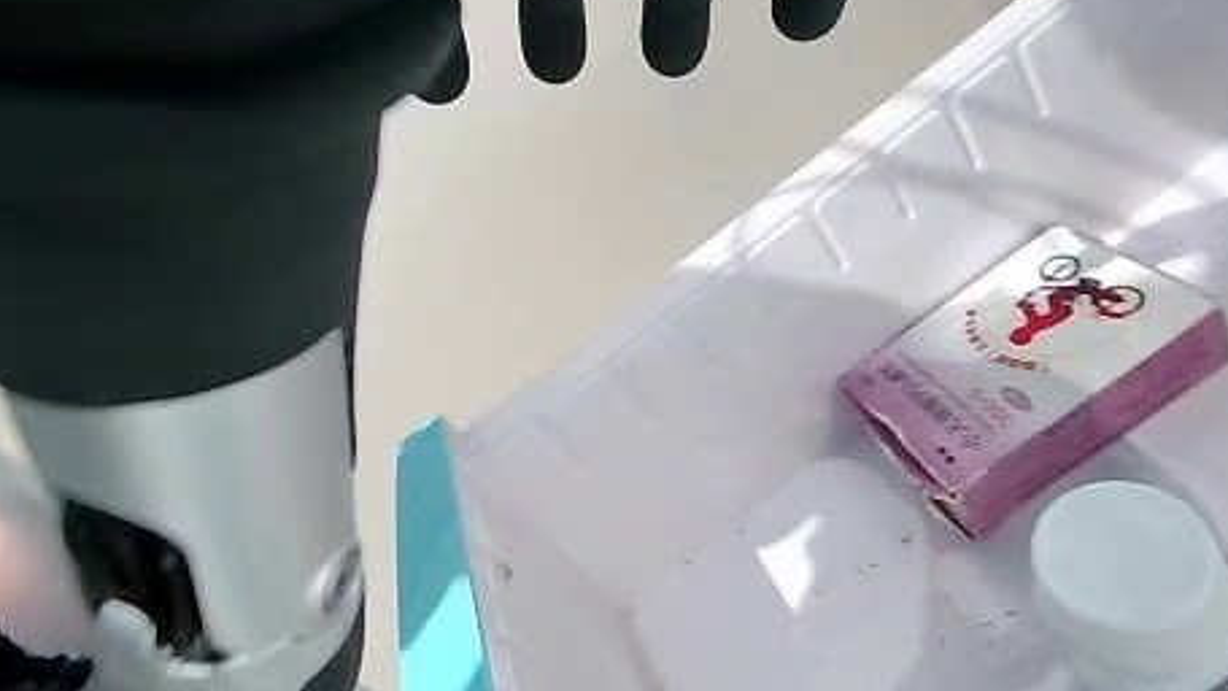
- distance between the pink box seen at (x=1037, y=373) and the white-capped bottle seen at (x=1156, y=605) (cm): 11.5
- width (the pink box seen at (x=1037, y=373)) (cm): 7.6
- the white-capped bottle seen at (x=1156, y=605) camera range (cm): 17.4
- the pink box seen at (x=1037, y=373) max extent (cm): 10.8
